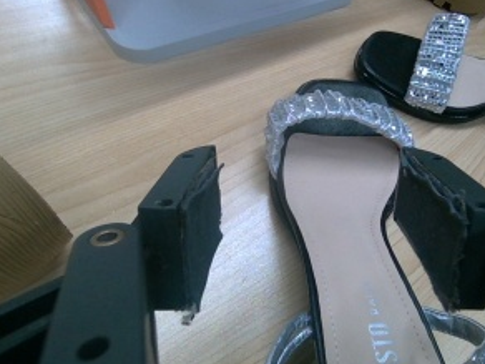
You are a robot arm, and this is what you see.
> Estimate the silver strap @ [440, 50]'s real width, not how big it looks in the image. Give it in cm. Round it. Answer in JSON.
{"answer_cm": 3}
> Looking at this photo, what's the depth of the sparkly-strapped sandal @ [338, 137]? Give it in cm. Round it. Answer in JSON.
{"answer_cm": 24}
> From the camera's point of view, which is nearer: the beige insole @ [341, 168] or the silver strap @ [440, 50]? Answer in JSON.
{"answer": "beige insole"}
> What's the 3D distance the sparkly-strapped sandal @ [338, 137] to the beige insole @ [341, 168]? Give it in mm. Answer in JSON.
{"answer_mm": 25}
